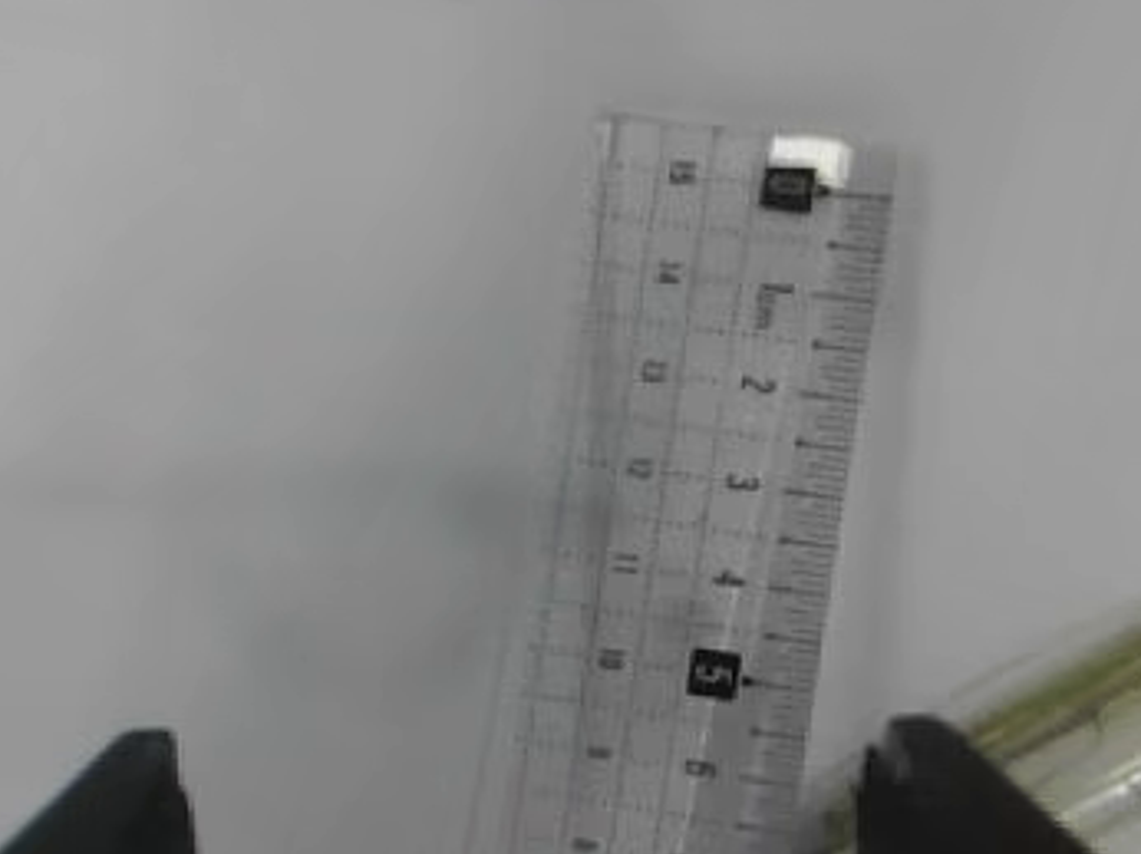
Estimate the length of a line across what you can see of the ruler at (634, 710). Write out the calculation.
Actual span ≈ 3.1 cm
Edge pixels: (517, 696), (805, 731)
Span in pixels = sqrt((805 - 517)^2 + (731 - 696)^2) = 290 px
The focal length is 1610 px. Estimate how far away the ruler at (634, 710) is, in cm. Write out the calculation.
Distance = focal length * actual span / span in pixels = 1610 * 3.1 / 290 = 17.2 cm
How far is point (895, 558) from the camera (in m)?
0.171
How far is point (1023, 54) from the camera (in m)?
0.160
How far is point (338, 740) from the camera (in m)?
0.178
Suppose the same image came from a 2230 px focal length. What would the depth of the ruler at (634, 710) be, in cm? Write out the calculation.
Distance = focal length * actual span / span in pixels = 2230 * 3.1 / 290 = 23.8 cm
